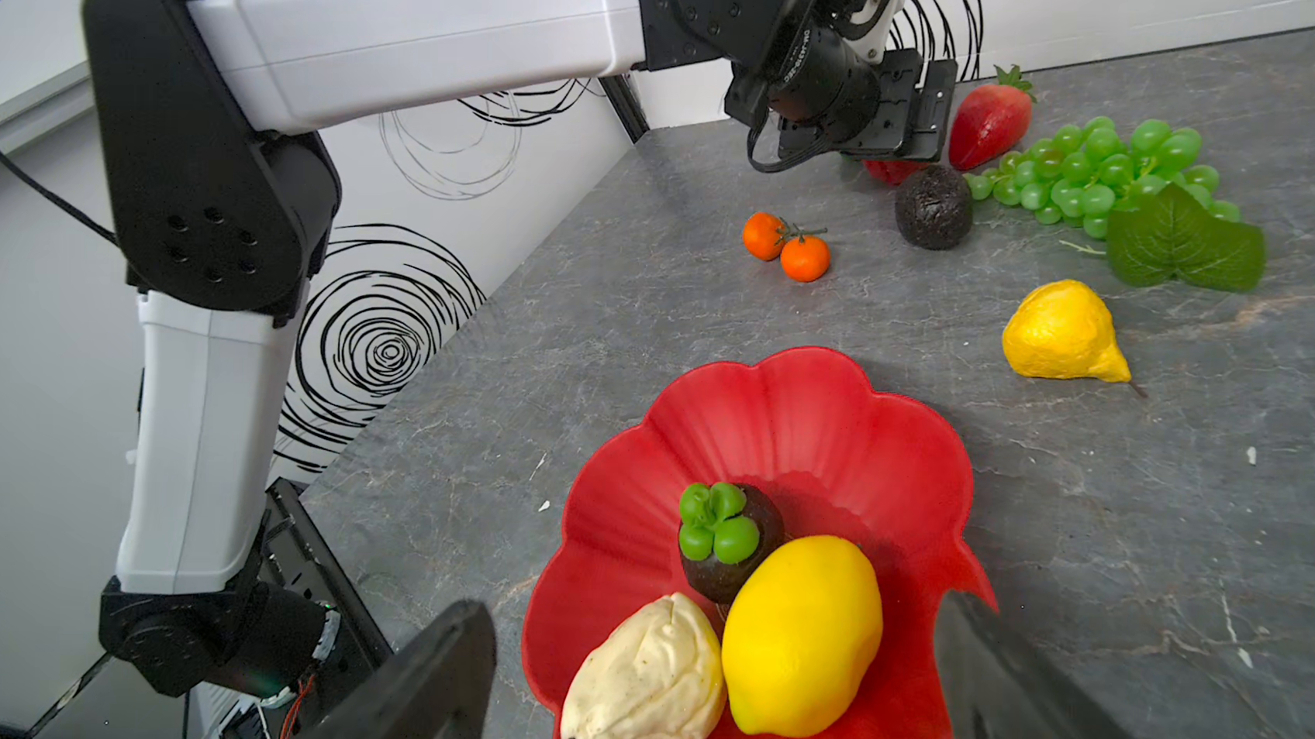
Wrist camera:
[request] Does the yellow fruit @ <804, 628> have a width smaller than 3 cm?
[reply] no
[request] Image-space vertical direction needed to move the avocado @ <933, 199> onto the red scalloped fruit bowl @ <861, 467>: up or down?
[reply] down
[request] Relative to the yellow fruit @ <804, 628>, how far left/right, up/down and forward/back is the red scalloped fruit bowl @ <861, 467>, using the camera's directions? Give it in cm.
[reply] 5.0 to the right / 4.1 up / 8.9 forward
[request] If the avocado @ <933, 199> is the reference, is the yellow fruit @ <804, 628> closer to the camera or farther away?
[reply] closer
